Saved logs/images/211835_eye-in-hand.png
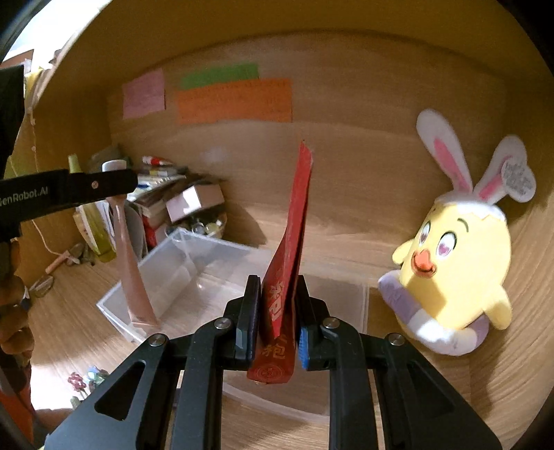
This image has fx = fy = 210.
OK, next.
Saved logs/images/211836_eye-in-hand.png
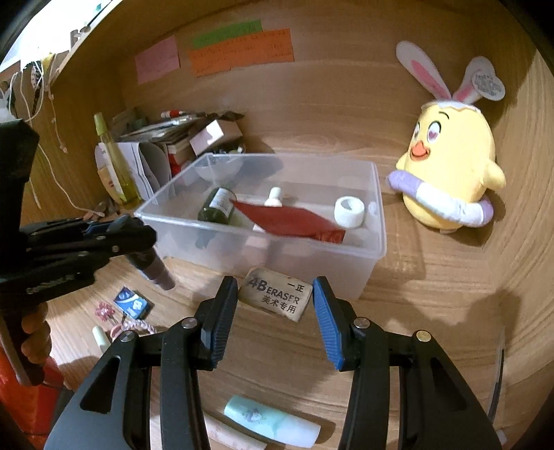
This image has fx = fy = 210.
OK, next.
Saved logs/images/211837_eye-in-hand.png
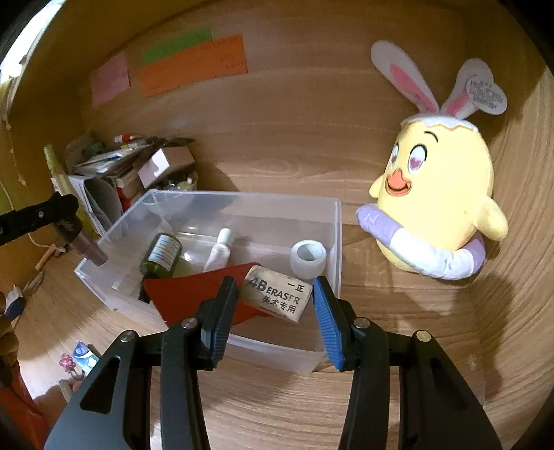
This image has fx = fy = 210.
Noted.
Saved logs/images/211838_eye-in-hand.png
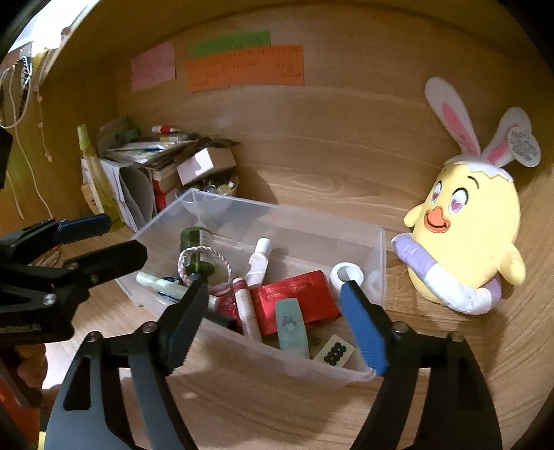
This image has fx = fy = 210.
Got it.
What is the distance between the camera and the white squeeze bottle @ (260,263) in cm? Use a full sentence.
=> From the viewpoint of this photo, the white squeeze bottle @ (260,263) is 25.3 cm away.
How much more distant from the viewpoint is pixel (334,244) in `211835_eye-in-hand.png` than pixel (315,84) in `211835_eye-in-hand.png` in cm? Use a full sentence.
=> Behind pixel (315,84) in `211835_eye-in-hand.png`, at a greater camera distance, sits pixel (334,244) in `211835_eye-in-hand.png`, by 11.2 cm.
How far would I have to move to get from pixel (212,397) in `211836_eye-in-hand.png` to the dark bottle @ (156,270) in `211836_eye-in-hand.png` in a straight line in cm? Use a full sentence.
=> The estimated distance from the dark bottle @ (156,270) in `211836_eye-in-hand.png` to pixel (212,397) in `211836_eye-in-hand.png` is 12.0 cm.
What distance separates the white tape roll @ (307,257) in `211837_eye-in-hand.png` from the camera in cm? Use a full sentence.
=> The camera sees the white tape roll @ (307,257) in `211837_eye-in-hand.png` at a depth of 23.3 cm.
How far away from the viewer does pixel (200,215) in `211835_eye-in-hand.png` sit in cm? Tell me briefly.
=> The camera is separated from pixel (200,215) in `211835_eye-in-hand.png` by 33.7 cm.
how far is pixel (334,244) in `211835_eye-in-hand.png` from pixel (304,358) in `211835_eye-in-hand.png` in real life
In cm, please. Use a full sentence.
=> The Euclidean distance from pixel (304,358) in `211835_eye-in-hand.png` to pixel (334,244) in `211835_eye-in-hand.png` measures 28.6 cm.
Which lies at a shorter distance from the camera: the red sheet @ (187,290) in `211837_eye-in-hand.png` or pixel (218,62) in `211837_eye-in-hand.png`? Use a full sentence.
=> Of pixel (218,62) in `211837_eye-in-hand.png` and the red sheet @ (187,290) in `211837_eye-in-hand.png`, the one nearer the lens is the red sheet @ (187,290) in `211837_eye-in-hand.png`.
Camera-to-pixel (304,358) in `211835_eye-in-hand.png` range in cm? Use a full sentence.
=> The range from the camera to pixel (304,358) in `211835_eye-in-hand.png` is 6.6 cm.
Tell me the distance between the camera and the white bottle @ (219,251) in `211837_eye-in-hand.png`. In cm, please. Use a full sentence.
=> The white bottle @ (219,251) in `211837_eye-in-hand.png` is at a depth of 24.7 cm.
